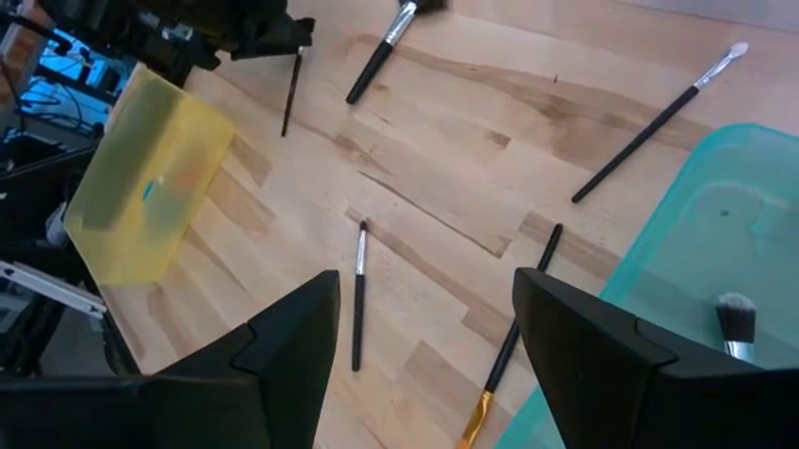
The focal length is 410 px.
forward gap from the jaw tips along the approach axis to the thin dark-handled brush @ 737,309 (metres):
0.10
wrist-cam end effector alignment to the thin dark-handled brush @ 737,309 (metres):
right by 0.18 / down by 0.07
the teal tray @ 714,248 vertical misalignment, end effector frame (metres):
down by 0.04
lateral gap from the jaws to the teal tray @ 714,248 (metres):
right by 0.18
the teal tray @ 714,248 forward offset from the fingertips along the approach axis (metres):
0.13
